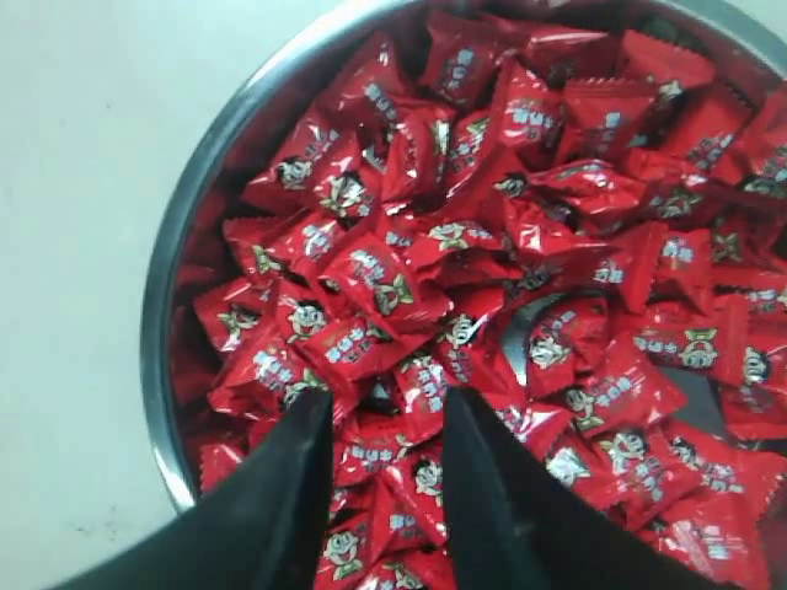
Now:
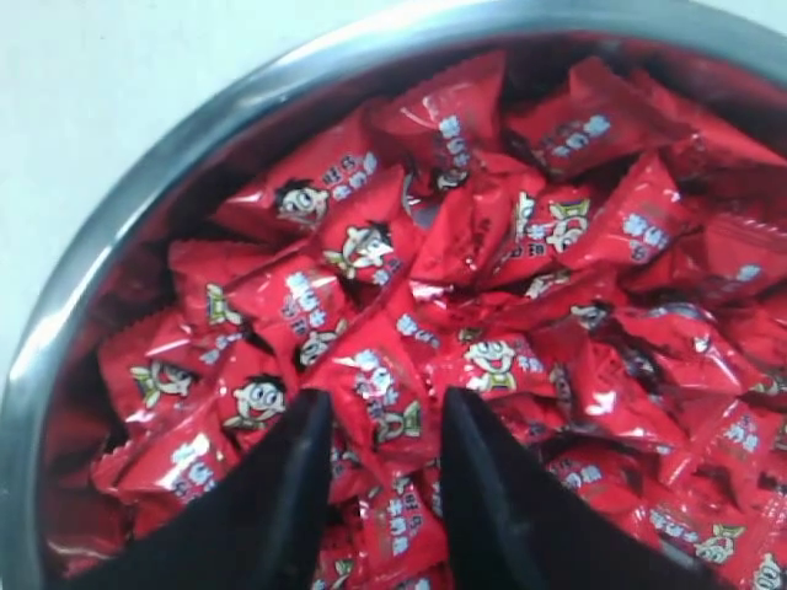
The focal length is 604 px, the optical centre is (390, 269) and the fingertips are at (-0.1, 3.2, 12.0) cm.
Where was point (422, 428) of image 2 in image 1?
[413, 297]
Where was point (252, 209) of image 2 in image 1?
[266, 185]
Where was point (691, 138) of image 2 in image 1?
[532, 42]
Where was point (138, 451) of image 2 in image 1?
[233, 362]
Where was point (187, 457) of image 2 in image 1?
[266, 358]
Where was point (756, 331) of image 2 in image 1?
[647, 163]
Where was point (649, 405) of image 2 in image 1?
[574, 235]
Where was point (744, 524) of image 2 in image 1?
[714, 326]
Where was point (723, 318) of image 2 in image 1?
[616, 162]
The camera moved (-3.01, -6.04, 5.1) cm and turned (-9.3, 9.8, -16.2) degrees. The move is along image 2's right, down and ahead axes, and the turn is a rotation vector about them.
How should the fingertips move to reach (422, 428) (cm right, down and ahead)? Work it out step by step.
Same point in image 1: (413, 297)
Lens distortion: small
Corrected for the turn = (413, 297) rotated by (9.3, -9.8, 16.2) degrees = (315, 190)
Parallax in y = 190 - 428 = -238 px
Pixels from centre = 190 - 269 = -79 px
Depth = (focal length * move down - pixels from centre * move ahead) / parallax = (604 * (-6.04) - (-79) * 5.1) / (-238) = (-3648.16 - (-402.9)) / (-238) = -3245.26 / (-238) = 13.6 cm
Right of the camera = (x - centre x) * depth / focal length = (422 - 390) * 13.6 / 604 = 0.7 cm
Down from the camera = (y - centre y) * depth / focal length = (428 - 269) * 13.6 / 604 = 3.6 cm
From the fingertips = (right, down, depth) - fingertips = (0.7, 3.6, 13.6) - (-0.1, 3.2, 12.0) = (0.8, 0.4, 1.6) cm
Is that point where the fingertips would close? maybe
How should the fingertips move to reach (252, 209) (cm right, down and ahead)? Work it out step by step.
Same point in image 1: (266, 185)
Lens distortion: small
Corrected for the turn = (266, 185) rotated by (9.3, -9.8, 16.2) degrees = (193, 26)
Parallax in y = 26 - 209 = -183 px
Pixels from centre = 26 - 269 = -243 px
Depth = (focal length * move down - pixels from centre * move ahead) / parallax = (604 * (-6.04) - (-243) * 5.1) / (-183) = (-3648.16 - (-1239.3)) / (-183) = -2408.86 / (-183) = 13.2 cm
Right of the camera = (x - centre x) * depth / focal length = (252 - 390) * 13.2 / 604 = -3.0 cm
Down from the camera = (y - centre y) * depth / focal length = (209 - 269) * 13.2 / 604 = -1.3 cm
From the fingertips = (right, down, depth) - fingertips = (-3.0, -1.3, 13.2) - (-0.1, 3.2, 12.0) = (-2.9, -4.5, 1.2) cm
Is that point where the fingertips would close? no
